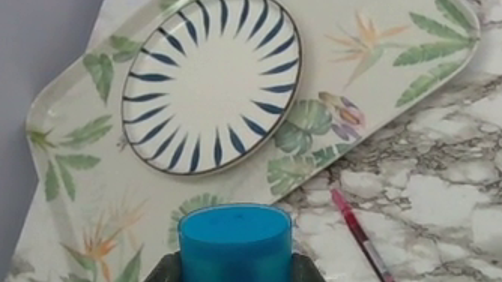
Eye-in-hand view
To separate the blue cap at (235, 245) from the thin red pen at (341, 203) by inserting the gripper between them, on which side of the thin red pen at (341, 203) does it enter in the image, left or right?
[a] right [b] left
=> [b]
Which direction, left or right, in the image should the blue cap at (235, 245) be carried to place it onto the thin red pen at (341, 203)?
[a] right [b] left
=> [a]
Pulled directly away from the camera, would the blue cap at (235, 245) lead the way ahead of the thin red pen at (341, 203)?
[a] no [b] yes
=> [a]
